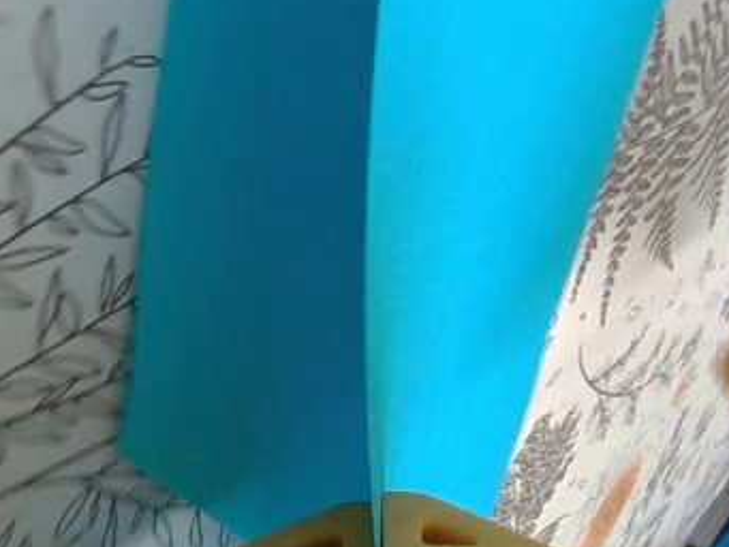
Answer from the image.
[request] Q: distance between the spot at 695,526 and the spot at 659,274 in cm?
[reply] 37.1
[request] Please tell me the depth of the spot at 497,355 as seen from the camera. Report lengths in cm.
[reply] 13.7
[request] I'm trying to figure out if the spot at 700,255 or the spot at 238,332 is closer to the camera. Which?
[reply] spot at 238,332
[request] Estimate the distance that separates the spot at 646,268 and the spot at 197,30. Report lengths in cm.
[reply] 16.8
